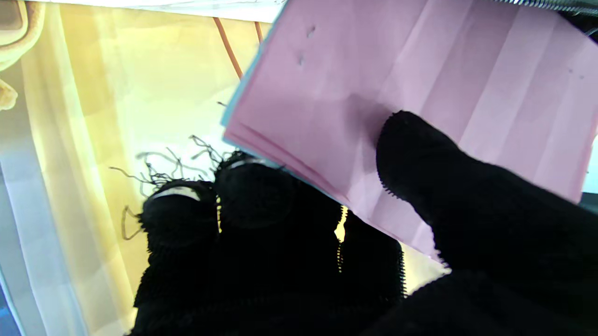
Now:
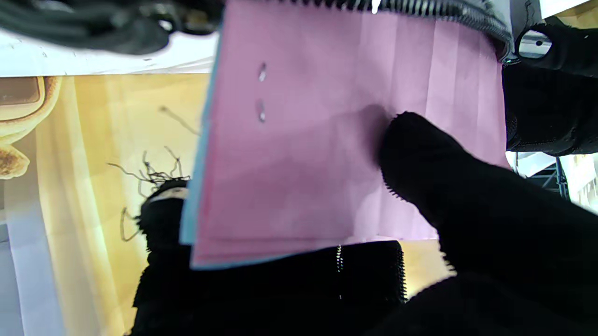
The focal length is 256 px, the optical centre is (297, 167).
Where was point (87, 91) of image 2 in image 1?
[74, 23]
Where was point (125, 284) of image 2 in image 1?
[124, 224]
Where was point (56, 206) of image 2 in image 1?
[50, 143]
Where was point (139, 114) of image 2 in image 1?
[132, 53]
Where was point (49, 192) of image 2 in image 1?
[41, 128]
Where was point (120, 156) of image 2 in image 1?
[113, 96]
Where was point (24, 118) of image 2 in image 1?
[8, 47]
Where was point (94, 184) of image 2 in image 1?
[87, 124]
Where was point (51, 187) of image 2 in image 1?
[42, 123]
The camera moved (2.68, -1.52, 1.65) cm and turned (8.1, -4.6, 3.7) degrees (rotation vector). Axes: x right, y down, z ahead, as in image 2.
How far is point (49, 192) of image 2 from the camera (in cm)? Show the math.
In image 1: (41, 128)
Lens distortion: small
Corrected for the turn = (41, 128) rotated by (-8.1, 4.6, -3.7) degrees = (80, 181)
Disparity in x = 80 - 49 = 31 px
Pixels from centre = 80 - 297 = -217 px
Depth = (focal length · move right - pixels from centre · move ahead) / disparity = (256 · 2.68 - (-217) · 1.65) / 31 = (686.08 - (-358.05)) / 31 = 1044.13 / 31 = 33.7 cm
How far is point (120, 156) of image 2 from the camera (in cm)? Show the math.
In image 1: (113, 96)
Lens distortion: small
Corrected for the turn = (113, 96) rotated by (-8.1, 4.6, -3.7) degrees = (144, 147)
Disparity in x = 144 - 120 = 24 px
Pixels from centre = 144 - 297 = -153 px
Depth = (focal length · move right - pixels from centre · move ahead) / disparity = (256 · 2.68 - (-153) · 1.65) / 24 = (686.08 - (-252.45)) / 24 = 938.53 / 24 = 39.1 cm
